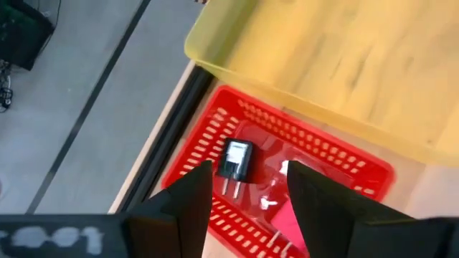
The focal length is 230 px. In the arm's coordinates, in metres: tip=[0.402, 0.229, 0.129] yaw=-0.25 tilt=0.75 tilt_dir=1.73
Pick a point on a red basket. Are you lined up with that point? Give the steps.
Red basket: pixel (315, 136)
Going straight down, the gripper lands at: (288, 191)
Gap right in the image ≈ 0.030 m
Gap up in the image ≈ 0.036 m
Image right, in the arm's axes = (cos(yaw), sin(yaw)) = (cos(-0.25), sin(-0.25)) = (0.969, -0.247)
Image up, in the arm's axes = (-sin(yaw), cos(yaw)) = (0.247, 0.969)
Move = gap right × image right + gap up × image up = 0.030 × (0.969, -0.247) + 0.036 × (0.247, 0.969) = (0.038, 0.027) m
New position = tip + move = (0.402, 0.229) + (0.038, 0.027) = (0.440, 0.256) m
Distance to move = √(0.038² + 0.027²) = 0.047 m
Lined up (within 0.02 m)? 0.047 ≥ 0.02, so no
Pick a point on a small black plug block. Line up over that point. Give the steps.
Small black plug block: pixel (236, 159)
Going straight down, the gripper lands at: (288, 191)
Gap right in the image ≈ -0.041 m
Gap up in the image ≈ 0.028 m
Image right, in the arm's axes = (cos(yaw), sin(yaw)) = (cos(-0.25), sin(-0.25)) = (0.969, -0.247)
Image up, in the arm's axes = (-sin(yaw), cos(yaw)) = (0.247, 0.969)
Move = gap right × image right + gap up × image up = -0.041 × (0.969, -0.247) + 0.028 × (0.247, 0.969) = (-0.033, 0.037) m
New position = tip + move = (0.402, 0.229) + (-0.033, 0.037) = (0.369, 0.266) m
Distance to move = √((-0.033)² + 0.037²) = 0.050 m
Lined up to begin with (within 0.02 m)? 0.050 ≥ 0.02, so no
